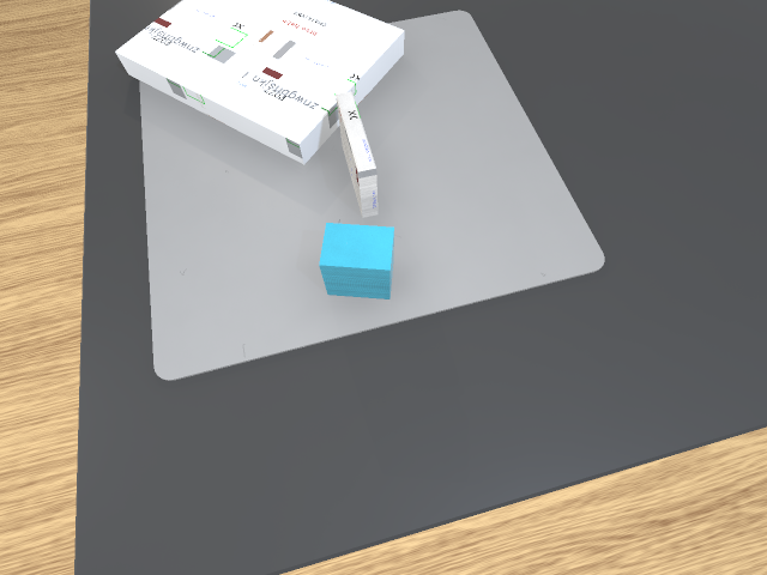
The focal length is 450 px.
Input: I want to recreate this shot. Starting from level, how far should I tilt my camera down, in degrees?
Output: 64
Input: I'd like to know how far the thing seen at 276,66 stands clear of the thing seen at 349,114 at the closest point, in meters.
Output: 0.014
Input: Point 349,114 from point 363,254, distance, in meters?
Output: 0.100
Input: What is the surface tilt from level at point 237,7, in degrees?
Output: 0
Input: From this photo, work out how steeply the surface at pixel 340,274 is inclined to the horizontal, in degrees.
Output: 90
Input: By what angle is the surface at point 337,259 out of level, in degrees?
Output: 1
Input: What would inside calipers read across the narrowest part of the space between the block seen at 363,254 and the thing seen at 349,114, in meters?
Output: 0.032
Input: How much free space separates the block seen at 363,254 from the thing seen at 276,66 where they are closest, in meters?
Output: 0.082
